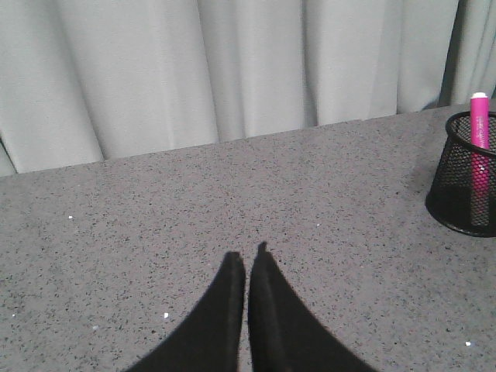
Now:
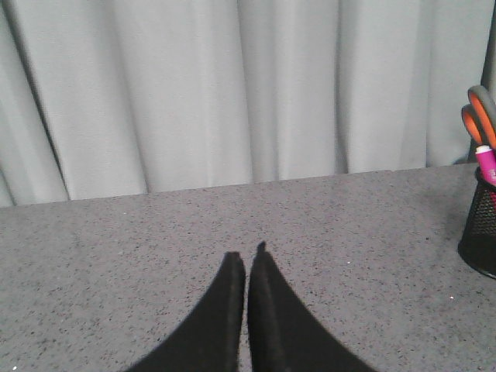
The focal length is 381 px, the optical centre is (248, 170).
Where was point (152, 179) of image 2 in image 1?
[107, 144]
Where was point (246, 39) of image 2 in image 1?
out of view
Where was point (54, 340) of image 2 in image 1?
[6, 338]
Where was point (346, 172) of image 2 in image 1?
[315, 123]
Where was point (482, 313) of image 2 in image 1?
[451, 270]
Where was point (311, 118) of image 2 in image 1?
[276, 69]
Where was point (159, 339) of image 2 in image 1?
[121, 328]
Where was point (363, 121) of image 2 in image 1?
[332, 69]
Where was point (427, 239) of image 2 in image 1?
[397, 193]
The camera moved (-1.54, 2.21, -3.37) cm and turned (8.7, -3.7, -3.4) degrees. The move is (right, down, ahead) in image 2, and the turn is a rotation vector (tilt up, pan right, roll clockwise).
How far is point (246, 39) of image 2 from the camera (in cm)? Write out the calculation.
Match in image 1: out of view, so can't triangulate
Depth by eye ≈ 50.5 cm
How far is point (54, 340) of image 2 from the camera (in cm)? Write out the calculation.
Match in image 1: (6, 338)
Lens distortion: small
Corrected for the turn = (6, 338) rotated by (-8.7, 3.7, 3.4) degrees = (10, 389)
Shift in y = 389 − 340 = 49 px
Pixels from centre = 389 − 170 = 219 px
Depth = (focal length × move down − pixels from centre × move ahead) ÷ shift = (381 × 2.21 − 219 × (-3.37)) ÷ 49 = (842.01 − (-738.03)) ÷ 49 = 1580.04 ÷ 49 = 32.2 cm
